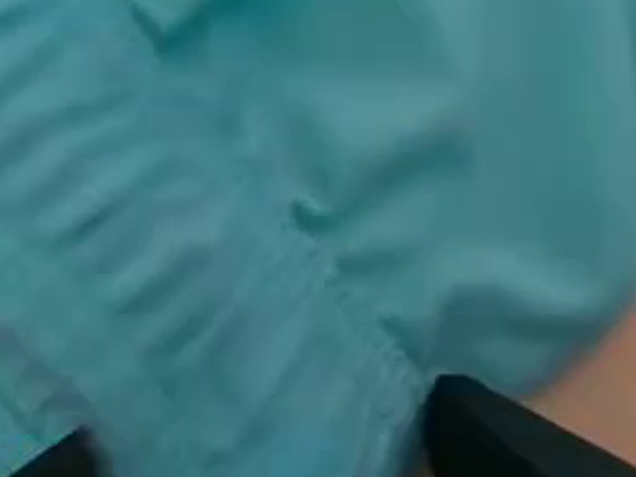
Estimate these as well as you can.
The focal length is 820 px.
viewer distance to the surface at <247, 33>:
0.13 m
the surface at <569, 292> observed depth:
0.12 m
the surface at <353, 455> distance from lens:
0.11 m
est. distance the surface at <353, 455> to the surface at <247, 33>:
0.07 m
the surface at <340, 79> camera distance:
0.13 m
